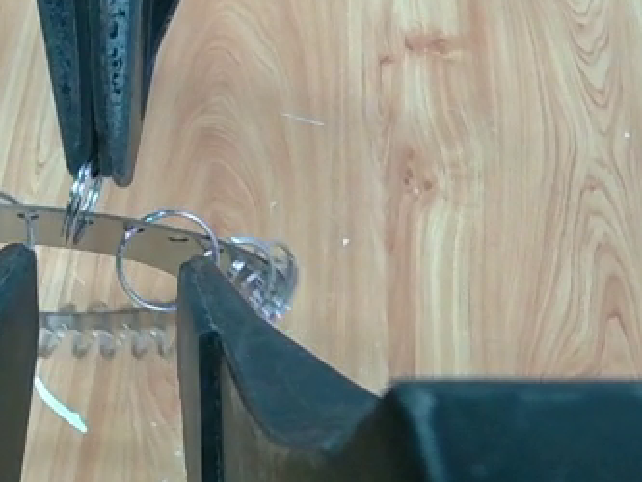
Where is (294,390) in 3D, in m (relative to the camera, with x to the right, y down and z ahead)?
(-0.003, 0.015, 0.085)

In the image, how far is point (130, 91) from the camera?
14.0 centimetres

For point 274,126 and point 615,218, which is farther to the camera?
point 615,218

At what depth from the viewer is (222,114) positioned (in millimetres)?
432

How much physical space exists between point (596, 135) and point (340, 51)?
0.488ft

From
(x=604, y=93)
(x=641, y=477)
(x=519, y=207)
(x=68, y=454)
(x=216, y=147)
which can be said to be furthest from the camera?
(x=604, y=93)

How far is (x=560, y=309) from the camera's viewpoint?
44.6 cm

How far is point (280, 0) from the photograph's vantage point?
472 millimetres

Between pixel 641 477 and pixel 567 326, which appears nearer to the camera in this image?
pixel 641 477

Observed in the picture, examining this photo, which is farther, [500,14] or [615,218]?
[500,14]

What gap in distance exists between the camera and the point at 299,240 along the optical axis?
0.417 meters

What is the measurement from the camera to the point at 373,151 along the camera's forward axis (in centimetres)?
45.1

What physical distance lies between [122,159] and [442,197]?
12.54 inches

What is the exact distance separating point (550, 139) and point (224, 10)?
0.631ft

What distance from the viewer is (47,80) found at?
1.343 ft

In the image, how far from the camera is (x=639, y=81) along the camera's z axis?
0.522m

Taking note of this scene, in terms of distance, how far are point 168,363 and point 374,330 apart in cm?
10.1

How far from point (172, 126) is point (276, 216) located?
7.1 cm

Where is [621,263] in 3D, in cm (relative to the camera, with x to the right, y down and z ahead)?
(14.9, 1.0, 46.7)

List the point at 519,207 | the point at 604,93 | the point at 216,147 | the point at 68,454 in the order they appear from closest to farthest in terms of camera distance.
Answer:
the point at 68,454 < the point at 216,147 < the point at 519,207 < the point at 604,93

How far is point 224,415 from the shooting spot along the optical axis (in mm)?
83

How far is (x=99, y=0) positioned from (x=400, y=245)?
315 mm

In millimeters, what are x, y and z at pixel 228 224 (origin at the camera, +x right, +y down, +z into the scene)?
(-46, -8, 409)
